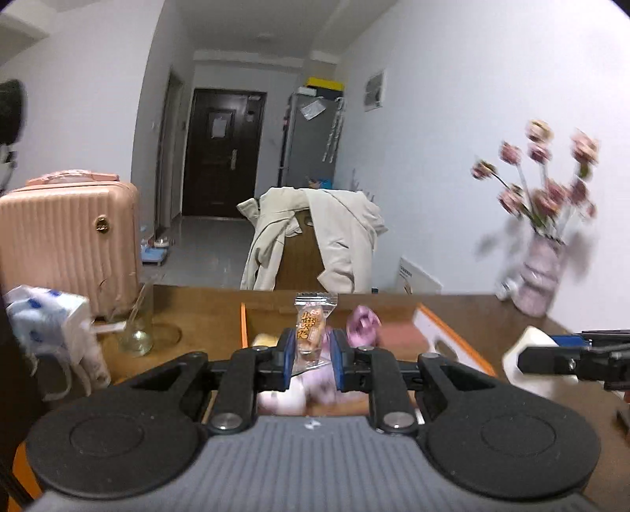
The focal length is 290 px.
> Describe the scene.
A black gripper holds a small clear packet over a brown table, with an open box of assorted items behind it. A pink suitcase stands on the left and a vase of pink flowers on the right. Farther back, a pale garment hangs over a chair, and a hallway leads to a dark door.
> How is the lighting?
Bright indoor lighting
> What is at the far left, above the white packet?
A pink suitcase
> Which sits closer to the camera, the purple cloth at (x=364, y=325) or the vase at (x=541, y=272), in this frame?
purple cloth
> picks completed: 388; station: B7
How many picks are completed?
388 picks are completed.
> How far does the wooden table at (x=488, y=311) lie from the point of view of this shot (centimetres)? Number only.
70.7
